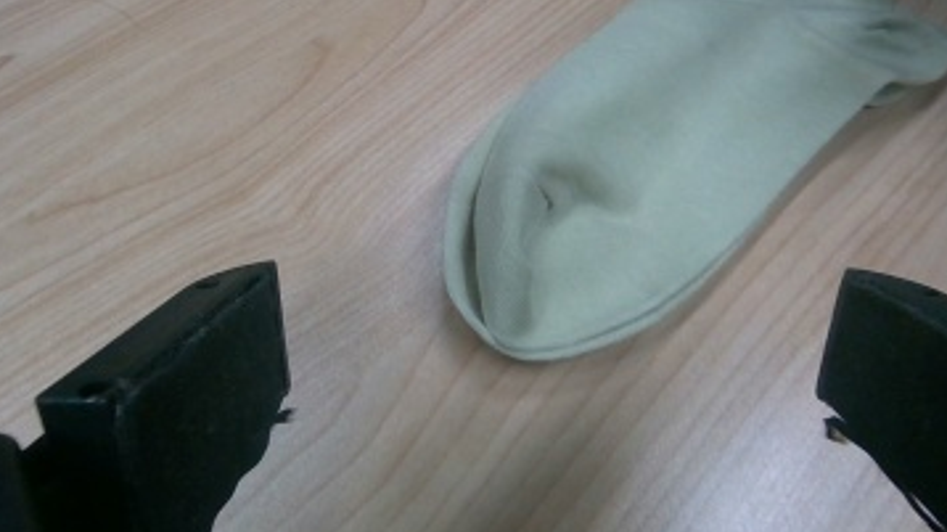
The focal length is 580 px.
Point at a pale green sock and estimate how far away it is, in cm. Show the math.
Position in the image: (625, 173)
Opposite edges: (588, 42), (751, 229)
Apparent size = √((751 − 588)² + (229 − 42)²) = 248 px
Real size ≈ 7.5 cm
Distance from the camera = focal length × real size ÷ apparent size = 580 × 7.5 ÷ 248 = 17.5 cm
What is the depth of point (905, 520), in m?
0.134
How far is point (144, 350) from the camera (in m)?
0.064
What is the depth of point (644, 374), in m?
0.147
